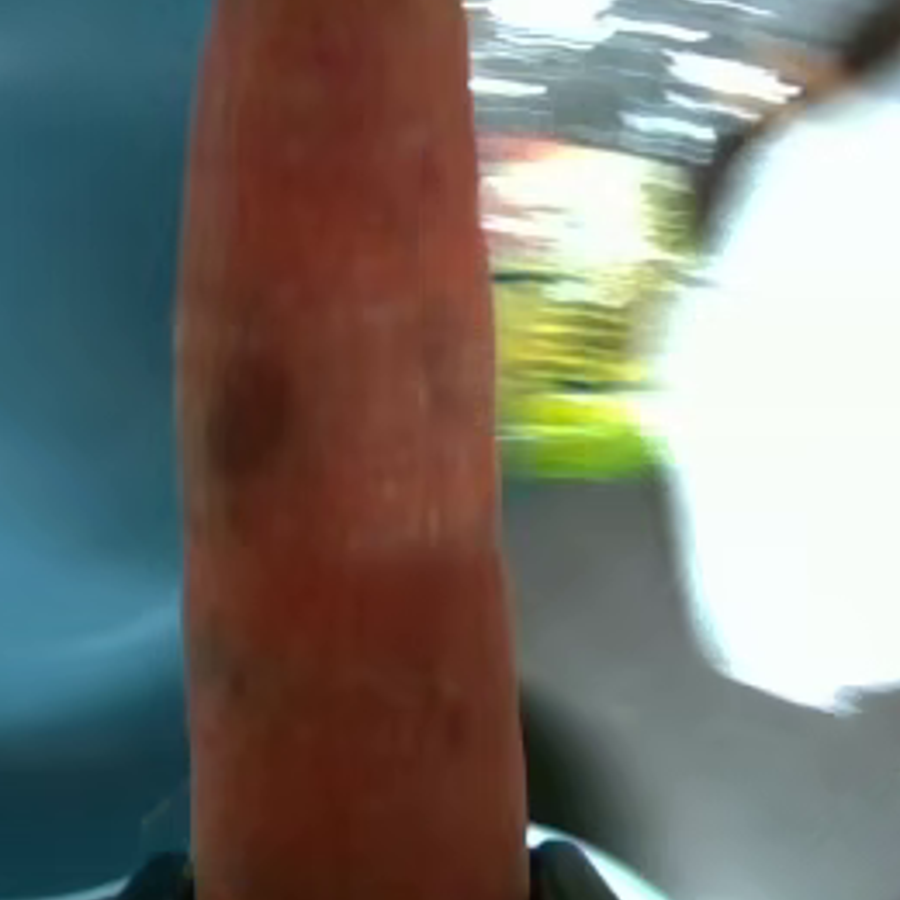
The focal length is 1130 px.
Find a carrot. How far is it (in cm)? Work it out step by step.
Location: (351, 683)
Edge pixels: (186, 511), (497, 500)
Span in pixels = √((497 - 186)² + (511 - 500)²) = 311 px
Actual span ≈ 2.2 cm
Depth = focal length × actual span / span in pixels = 1130 × 2.2 / 311 = 8.0 cm
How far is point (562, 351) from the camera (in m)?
0.236
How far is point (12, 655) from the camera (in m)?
0.249
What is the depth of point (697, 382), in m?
0.229
